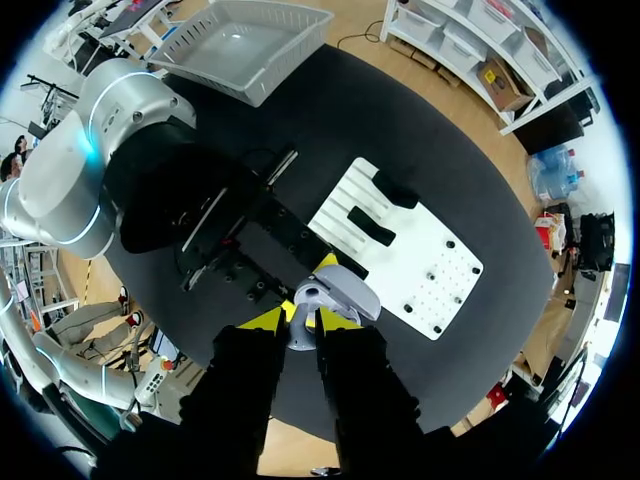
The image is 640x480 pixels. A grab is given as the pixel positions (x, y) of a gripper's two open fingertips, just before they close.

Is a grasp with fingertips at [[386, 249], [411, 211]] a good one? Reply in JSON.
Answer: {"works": false, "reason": "blocked"}

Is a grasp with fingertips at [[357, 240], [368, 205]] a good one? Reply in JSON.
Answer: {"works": true}

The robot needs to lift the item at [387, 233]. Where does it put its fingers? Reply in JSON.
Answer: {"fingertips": [[359, 238], [376, 214]]}

